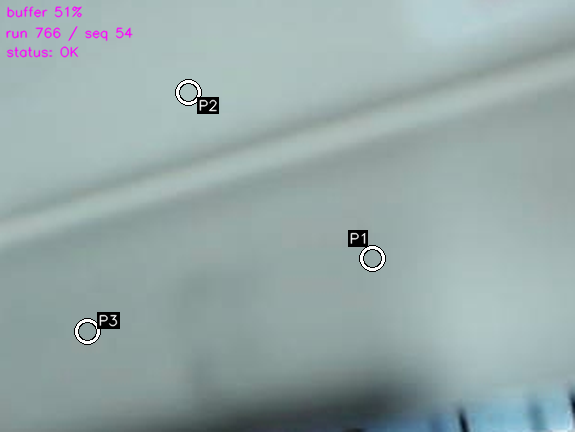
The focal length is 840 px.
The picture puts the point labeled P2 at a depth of 146mm.
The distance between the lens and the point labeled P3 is 127mm.
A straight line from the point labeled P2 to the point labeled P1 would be 46mm long.
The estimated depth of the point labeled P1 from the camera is 124mm.
